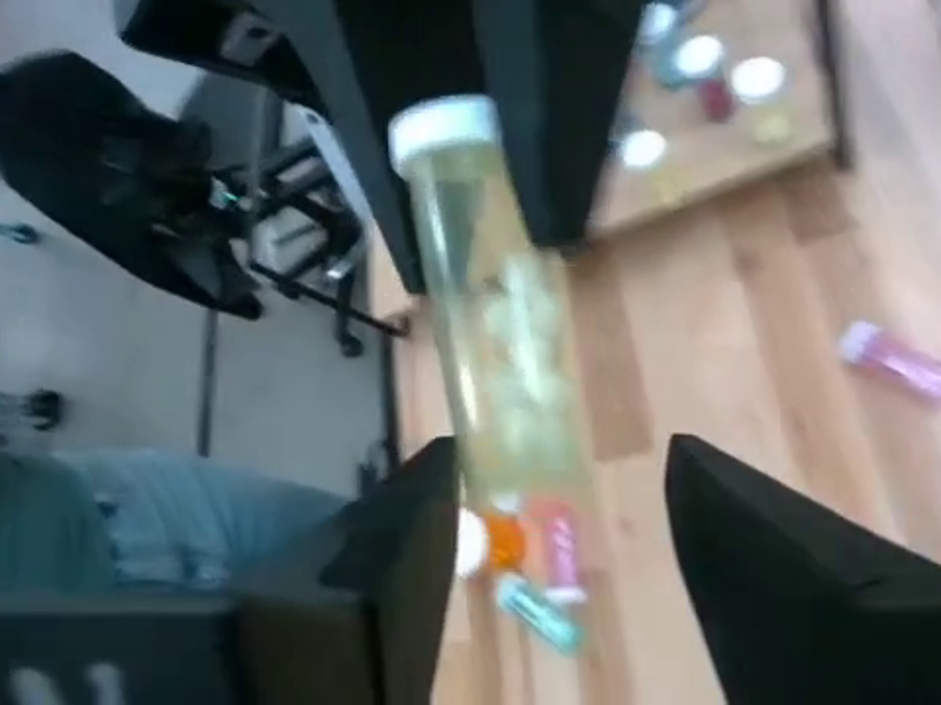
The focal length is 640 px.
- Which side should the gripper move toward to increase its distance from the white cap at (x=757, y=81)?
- left
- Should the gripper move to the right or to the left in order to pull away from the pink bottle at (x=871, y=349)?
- left
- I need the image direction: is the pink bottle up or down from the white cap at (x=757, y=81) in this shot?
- down
